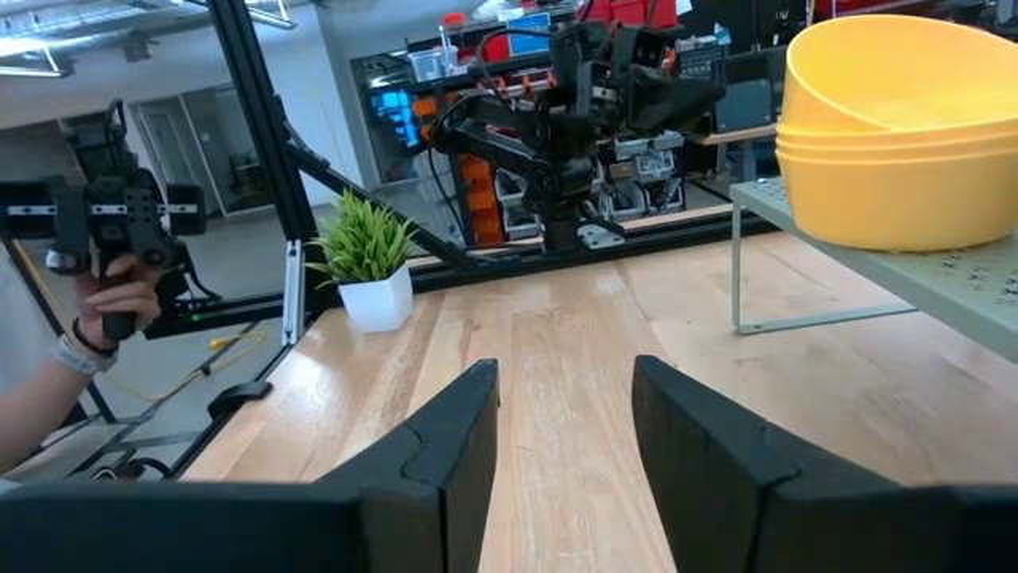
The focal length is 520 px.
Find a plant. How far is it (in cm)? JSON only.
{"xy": [361, 241], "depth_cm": 57.9}
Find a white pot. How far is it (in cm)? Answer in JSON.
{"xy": [376, 301], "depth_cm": 60.7}
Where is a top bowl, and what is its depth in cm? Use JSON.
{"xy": [888, 72], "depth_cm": 27.8}
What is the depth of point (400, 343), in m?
0.589
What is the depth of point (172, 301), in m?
0.748
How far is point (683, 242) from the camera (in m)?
0.710
